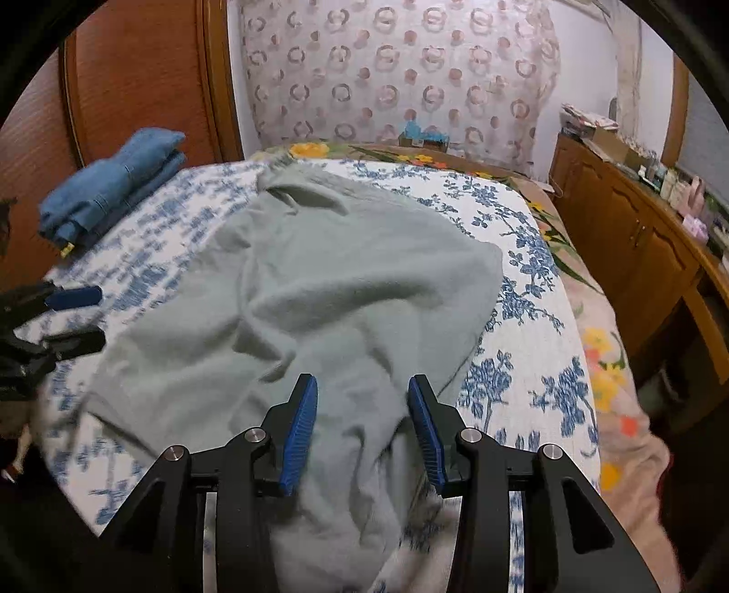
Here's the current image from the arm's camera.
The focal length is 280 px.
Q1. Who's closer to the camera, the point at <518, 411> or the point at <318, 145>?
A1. the point at <518, 411>

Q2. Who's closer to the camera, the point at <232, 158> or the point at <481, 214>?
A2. the point at <481, 214>

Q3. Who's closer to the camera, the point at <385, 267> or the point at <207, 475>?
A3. the point at <207, 475>

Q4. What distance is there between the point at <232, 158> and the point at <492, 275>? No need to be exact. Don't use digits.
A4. one thousand six hundred twenty-three millimetres

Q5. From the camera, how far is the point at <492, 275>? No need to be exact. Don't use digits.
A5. one hundred eighty-four millimetres

